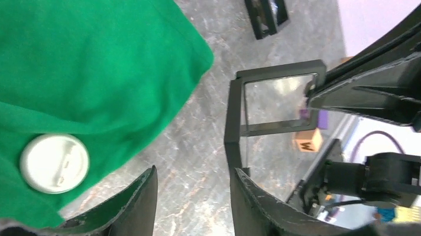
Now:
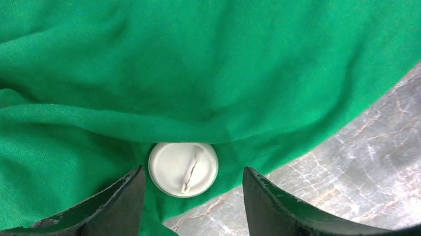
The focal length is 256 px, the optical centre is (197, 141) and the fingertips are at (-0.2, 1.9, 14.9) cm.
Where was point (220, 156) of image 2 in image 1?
[90, 150]
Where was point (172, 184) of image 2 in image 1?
[47, 181]
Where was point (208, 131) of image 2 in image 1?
[81, 126]
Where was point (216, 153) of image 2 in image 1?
[86, 147]
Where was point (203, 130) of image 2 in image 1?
[77, 125]
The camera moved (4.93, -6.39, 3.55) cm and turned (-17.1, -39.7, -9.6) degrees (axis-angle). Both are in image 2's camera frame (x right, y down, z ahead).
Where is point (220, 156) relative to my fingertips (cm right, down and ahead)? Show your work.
Same point in image 1: (90, 150)
Lens distortion: small
With the camera's turn undone = (90, 150) rotated by (17.1, 39.7, 9.6) degrees = (282, 67)
Parallax in y = 67 - 156 = -89 px
Pixels from centre = 67 - 141 = -74 px
Depth = (focal length * move down - pixels from centre * move ahead) / parallax = (256 * (-6.39) - (-74) * 3.55) / (-89) = (-1635.84 - (-262.7)) / (-89) = -1373.14 / (-89) = 15.4 cm
Right of the camera = (x - centre x) * depth / focal length = (220 - 197) * 15.4 / 256 = 1.4 cm
Down from the camera = (y - centre y) * depth / focal length = (156 - 141) * 15.4 / 256 = 0.9 cm
Offset = (right, down, depth) - fingertips = (1.4, 0.9, 15.4) - (-0.2, 1.9, 14.9) = (1.6, -1.0, 0.5) cm
Would closing now pinch that exact spot? maybe
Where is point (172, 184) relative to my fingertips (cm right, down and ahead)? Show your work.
Same point in image 1: (47, 181)
Lens distortion: small
With the camera's turn undone = (47, 181) rotated by (17.1, 39.7, 9.6) degrees = (242, 93)
Parallax in y = 93 - 184 = -91 px
Pixels from centre = 93 - 141 = -48 px
Depth = (focal length * move down - pixels from centre * move ahead) / parallax = (256 * (-6.39) - (-48) * 3.55) / (-91) = (-1635.84 - (-170.4)) / (-91) = -1465.44 / (-91) = 16.1 cm
Right of the camera = (x - centre x) * depth / focal length = (172 - 197) * 16.1 / 256 = -1.6 cm
Down from the camera = (y - centre y) * depth / focal length = (184 - 141) * 16.1 / 256 = 2.7 cm
Offset = (right, down, depth) - fingertips = (-1.6, 2.7, 16.1) - (-0.2, 1.9, 14.9) = (-1.4, 0.8, 1.2) cm
Would closing now pinch that exact spot? maybe
